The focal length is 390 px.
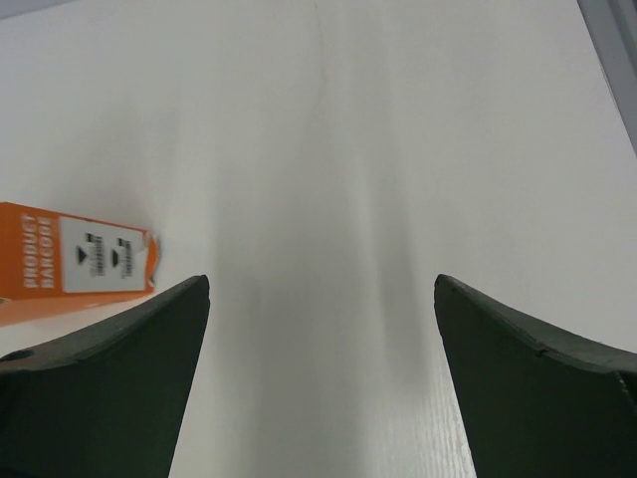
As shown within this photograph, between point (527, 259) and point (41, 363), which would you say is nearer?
point (41, 363)

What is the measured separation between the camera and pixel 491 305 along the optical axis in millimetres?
112

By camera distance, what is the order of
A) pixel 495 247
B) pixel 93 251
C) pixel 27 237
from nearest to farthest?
pixel 27 237, pixel 93 251, pixel 495 247

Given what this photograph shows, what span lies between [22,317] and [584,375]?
31.7 cm

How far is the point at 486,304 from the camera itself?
0.370 ft

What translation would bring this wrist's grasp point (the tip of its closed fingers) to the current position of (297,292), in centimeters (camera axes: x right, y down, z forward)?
(-1.7, 2.5, 15.7)

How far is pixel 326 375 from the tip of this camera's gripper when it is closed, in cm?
15.7

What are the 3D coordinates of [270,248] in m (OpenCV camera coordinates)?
(-0.040, 0.008, 0.322)

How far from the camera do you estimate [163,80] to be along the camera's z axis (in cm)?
40.2

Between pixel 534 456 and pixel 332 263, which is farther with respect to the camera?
pixel 332 263

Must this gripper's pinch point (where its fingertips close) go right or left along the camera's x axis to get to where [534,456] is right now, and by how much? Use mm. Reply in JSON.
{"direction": "right", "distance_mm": 46}

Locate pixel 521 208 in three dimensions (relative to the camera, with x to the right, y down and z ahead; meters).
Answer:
(0.151, -0.022, 0.297)

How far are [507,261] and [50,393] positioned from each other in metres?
0.285

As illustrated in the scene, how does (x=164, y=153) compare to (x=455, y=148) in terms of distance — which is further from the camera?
(x=164, y=153)

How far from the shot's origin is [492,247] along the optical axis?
0.292m

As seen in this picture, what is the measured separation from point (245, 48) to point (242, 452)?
36.0 centimetres

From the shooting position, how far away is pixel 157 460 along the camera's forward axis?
0.352ft

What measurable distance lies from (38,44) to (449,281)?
536mm

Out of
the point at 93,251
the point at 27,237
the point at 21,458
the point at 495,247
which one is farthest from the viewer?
the point at 495,247

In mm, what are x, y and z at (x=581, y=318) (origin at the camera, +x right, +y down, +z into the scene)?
(177, 54, 266)

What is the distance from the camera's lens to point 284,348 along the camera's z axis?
29.5 centimetres

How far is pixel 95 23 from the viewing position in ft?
1.468

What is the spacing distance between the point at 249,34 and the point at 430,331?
33.2 cm

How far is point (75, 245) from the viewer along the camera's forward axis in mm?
249

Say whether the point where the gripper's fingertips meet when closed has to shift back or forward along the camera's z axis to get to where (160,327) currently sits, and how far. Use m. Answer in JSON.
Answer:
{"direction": "back", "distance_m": 0.040}

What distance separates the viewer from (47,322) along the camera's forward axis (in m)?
0.338

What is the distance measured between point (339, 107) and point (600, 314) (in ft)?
0.839
